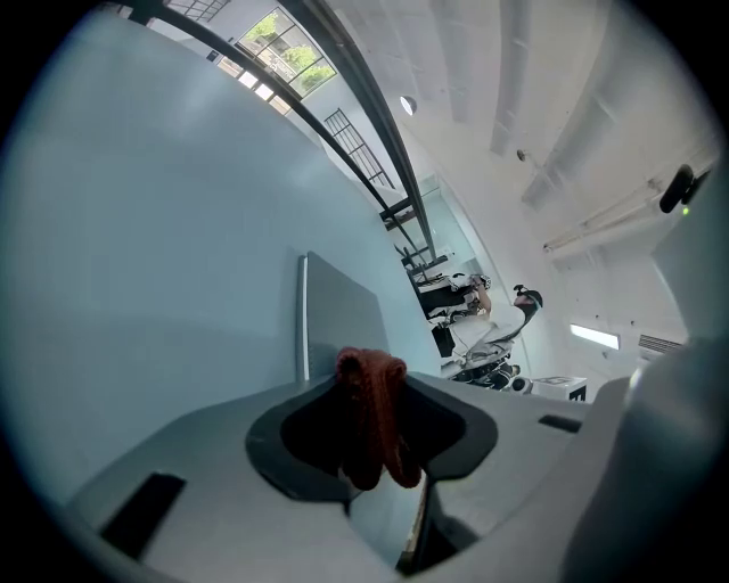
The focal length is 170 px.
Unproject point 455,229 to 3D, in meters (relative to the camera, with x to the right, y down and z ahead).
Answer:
(2.735, -1.821, 4.819)

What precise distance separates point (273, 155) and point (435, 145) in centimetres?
528.2

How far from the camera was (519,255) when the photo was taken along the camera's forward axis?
302.2cm

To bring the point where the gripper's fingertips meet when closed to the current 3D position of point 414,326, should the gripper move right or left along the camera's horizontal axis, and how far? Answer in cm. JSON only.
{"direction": "right", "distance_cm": 12.9}

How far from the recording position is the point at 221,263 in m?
0.091

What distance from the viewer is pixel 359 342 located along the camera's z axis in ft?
0.591

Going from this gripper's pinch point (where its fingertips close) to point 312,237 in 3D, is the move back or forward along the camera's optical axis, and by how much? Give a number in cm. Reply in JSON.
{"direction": "forward", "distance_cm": 9.2}

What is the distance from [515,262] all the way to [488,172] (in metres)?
2.230

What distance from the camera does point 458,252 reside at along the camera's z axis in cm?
485.1

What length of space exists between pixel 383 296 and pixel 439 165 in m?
4.864

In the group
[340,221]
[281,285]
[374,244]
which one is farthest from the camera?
[374,244]

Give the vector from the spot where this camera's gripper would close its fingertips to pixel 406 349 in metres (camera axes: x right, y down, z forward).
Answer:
(0.070, 0.066, 0.212)

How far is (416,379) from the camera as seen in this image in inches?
3.25

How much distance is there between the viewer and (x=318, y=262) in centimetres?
17.7

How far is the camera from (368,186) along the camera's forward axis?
0.862 meters

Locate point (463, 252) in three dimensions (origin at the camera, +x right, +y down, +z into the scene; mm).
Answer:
(2949, -1104, 4796)

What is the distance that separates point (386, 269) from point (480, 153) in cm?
503.9

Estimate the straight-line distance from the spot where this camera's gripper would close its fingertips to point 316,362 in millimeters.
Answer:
46

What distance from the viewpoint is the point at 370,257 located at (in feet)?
1.231

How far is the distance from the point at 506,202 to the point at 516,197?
0.967ft

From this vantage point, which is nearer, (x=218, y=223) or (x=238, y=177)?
(x=218, y=223)

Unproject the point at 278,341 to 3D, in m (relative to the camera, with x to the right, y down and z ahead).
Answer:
(-0.060, 0.036, 0.107)

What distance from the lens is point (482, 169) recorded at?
10.390 feet

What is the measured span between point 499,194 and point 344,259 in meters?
4.710

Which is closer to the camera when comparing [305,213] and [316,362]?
[316,362]

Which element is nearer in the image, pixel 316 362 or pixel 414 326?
pixel 316 362

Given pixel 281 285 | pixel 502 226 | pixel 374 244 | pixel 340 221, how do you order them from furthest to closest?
pixel 502 226, pixel 374 244, pixel 340 221, pixel 281 285
